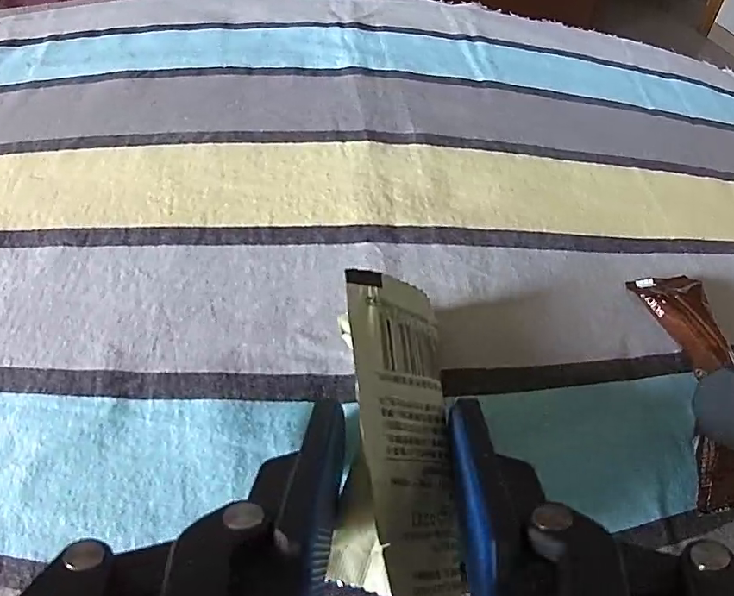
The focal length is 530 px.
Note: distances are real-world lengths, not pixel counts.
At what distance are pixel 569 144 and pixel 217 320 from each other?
16.6cm

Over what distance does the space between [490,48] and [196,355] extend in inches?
8.94

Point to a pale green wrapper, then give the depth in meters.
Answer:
(404, 429), 0.111 meters

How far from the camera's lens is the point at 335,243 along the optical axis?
6.37 inches

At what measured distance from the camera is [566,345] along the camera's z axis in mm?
150

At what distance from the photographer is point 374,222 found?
170 millimetres

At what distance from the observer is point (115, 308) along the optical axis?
0.454 feet

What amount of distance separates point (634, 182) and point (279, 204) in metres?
0.150

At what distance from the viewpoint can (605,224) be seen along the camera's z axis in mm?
185

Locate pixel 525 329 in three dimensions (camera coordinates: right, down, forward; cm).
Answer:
(4.7, 1.0, 15.2)

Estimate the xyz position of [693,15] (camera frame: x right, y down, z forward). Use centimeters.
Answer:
(174.3, -151.2, 215.0)

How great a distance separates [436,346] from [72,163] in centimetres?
14.7

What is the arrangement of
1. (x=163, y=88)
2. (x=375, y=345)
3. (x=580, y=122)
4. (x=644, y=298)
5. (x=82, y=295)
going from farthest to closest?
(x=580, y=122) → (x=163, y=88) → (x=644, y=298) → (x=82, y=295) → (x=375, y=345)

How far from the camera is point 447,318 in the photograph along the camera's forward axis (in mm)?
150

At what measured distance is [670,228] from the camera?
0.624 ft

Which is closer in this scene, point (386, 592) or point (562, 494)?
point (386, 592)

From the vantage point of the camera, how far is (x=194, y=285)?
0.482 ft

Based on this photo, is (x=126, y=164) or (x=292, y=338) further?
(x=126, y=164)

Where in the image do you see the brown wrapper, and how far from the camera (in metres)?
[693, 321], 0.140 metres
